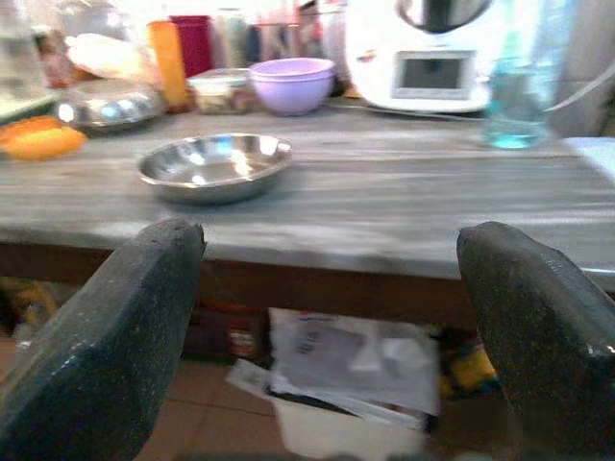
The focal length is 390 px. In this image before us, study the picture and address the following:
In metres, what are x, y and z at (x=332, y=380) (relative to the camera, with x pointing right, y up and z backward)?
(0.051, -0.298, -0.751)

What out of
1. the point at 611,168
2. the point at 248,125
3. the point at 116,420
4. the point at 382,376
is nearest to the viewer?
the point at 116,420

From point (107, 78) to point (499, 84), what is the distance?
2.114 feet

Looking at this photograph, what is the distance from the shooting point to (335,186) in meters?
0.404

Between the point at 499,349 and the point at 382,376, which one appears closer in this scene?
the point at 499,349

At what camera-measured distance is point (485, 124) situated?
0.508m

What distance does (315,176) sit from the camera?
0.427 metres

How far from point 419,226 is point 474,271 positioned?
241 millimetres

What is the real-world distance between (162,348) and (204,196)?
11.74 inches

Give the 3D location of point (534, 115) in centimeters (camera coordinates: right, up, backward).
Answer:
(27.6, 13.3, -47.0)

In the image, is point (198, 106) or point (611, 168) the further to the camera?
point (198, 106)

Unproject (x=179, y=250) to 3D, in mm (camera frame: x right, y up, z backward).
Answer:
(-27, -5, -84)

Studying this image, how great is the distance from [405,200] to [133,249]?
1.064 feet

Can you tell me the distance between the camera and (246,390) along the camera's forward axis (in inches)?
41.44

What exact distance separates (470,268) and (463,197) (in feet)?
0.989

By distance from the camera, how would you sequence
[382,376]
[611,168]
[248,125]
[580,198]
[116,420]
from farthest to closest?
[382,376], [248,125], [611,168], [580,198], [116,420]

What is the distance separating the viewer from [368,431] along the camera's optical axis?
2.503ft

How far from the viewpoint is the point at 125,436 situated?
64mm

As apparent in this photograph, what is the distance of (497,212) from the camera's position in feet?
1.121

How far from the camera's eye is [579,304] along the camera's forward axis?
0.062 m

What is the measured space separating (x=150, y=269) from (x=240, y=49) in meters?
0.926

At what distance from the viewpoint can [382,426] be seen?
735 millimetres
